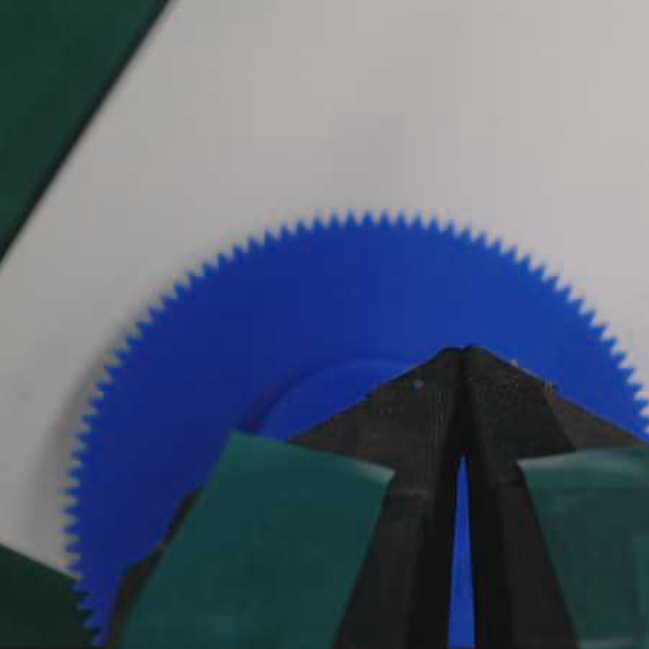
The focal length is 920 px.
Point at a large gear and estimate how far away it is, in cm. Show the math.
Position in the image: (265, 344)
Edge pixels: (75, 476), (569, 294)
Size in the image = √((569 − 75)² + (476 − 294)²) = 526 px
Physical size ≈ 13.7 cm
Distance = focal length × physical size / size in the image = 920 × 13.7 / 526 = 24.0 cm
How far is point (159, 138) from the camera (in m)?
0.263
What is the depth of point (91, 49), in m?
0.279
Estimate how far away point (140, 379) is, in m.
0.236
